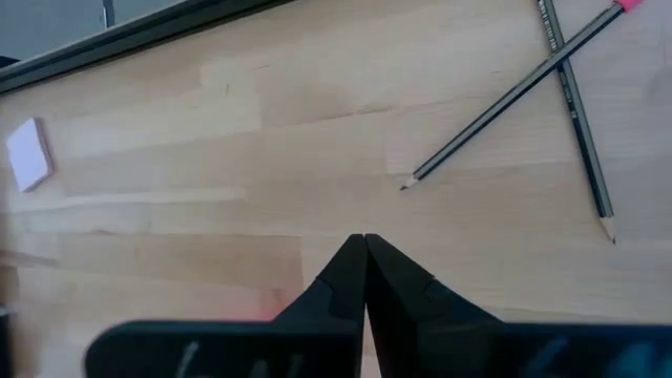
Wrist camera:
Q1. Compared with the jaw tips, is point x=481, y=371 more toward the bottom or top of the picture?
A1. Point x=481, y=371 is nearer the bottom of the picture than the jaw tips.

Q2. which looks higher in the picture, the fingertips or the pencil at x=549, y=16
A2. In the picture, the pencil at x=549, y=16 appears higher than the fingertips.

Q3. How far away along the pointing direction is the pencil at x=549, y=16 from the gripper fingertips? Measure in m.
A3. Approx. 0.127m.

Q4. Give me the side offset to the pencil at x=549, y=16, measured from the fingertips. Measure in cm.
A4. Just about 11.7cm to the right.

